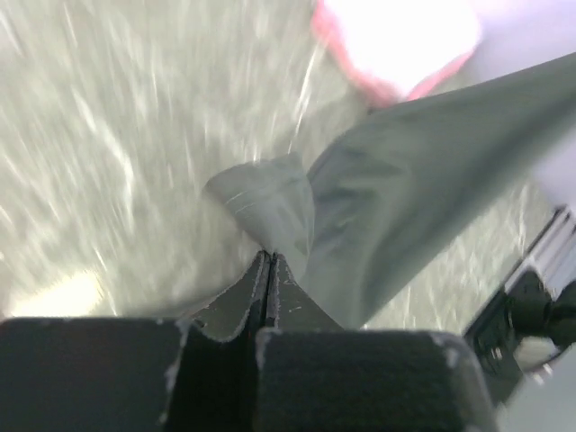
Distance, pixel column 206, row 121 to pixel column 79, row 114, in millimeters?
138
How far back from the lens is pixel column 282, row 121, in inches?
18.9
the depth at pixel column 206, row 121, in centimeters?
43.6
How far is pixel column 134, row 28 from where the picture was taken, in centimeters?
42.2
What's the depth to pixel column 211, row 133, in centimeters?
43.5
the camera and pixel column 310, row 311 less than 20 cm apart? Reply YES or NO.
YES
